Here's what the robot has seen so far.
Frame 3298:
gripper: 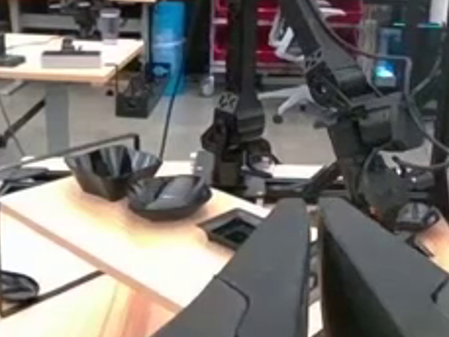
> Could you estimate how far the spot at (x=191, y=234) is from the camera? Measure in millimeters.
644 mm
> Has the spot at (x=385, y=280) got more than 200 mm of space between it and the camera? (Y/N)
N
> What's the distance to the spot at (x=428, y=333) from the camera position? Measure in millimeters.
63 mm
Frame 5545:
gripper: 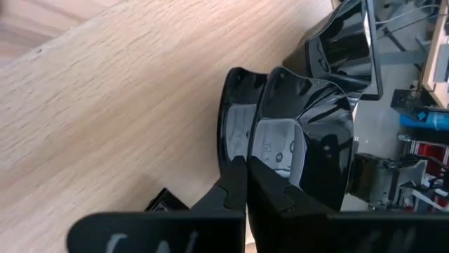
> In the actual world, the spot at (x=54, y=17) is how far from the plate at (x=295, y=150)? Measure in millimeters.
243 mm
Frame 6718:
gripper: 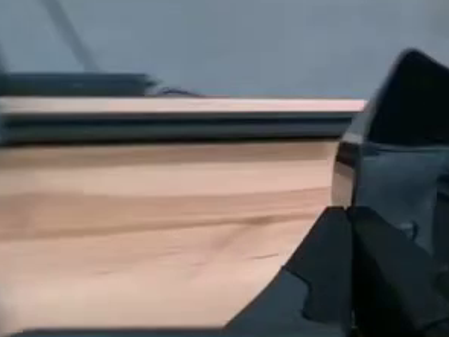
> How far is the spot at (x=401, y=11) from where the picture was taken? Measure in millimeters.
1709 mm
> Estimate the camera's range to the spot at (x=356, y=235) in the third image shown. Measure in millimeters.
88 mm
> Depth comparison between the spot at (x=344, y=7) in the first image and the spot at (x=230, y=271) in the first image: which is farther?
the spot at (x=344, y=7) in the first image
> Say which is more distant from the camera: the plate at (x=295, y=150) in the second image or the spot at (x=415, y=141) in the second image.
the spot at (x=415, y=141) in the second image
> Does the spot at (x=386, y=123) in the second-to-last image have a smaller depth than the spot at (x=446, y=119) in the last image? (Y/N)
N
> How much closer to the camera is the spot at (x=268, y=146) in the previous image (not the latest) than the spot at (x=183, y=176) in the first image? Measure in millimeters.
576 mm
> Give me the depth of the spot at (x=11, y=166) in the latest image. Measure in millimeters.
375 mm
